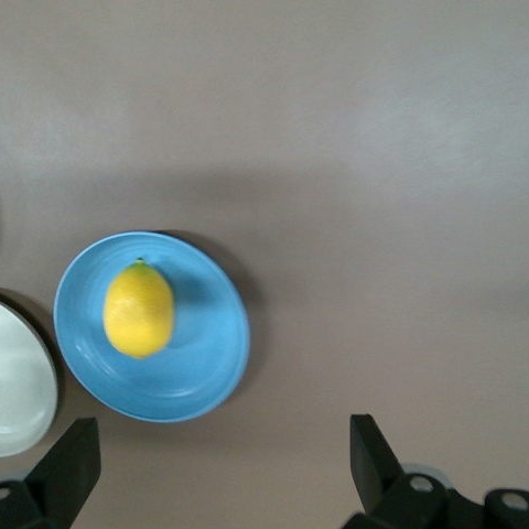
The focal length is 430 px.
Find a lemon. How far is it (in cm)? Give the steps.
Position in the image: (137, 316)
Opposite edges: (110, 284), (167, 341)
Span in the image = √((167 − 110)² + (341 − 284)²) = 81 px
Physical span ≈ 7.1 cm
Distance from the camera = focal length × physical span / span in the image = 430 × 7.1 / 81 = 37.7 cm
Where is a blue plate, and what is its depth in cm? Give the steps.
Position in the image: (176, 385)
Opposite edges: (80, 255), (224, 399)
Span in the image = √((224 − 80)² + (399 − 255)²) = 204 px
Physical span ≈ 19.5 cm
Distance from the camera = focal length × physical span / span in the image = 430 × 19.5 / 204 = 41.1 cm
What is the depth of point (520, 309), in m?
0.375
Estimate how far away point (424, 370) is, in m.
0.402
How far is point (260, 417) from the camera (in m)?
0.444
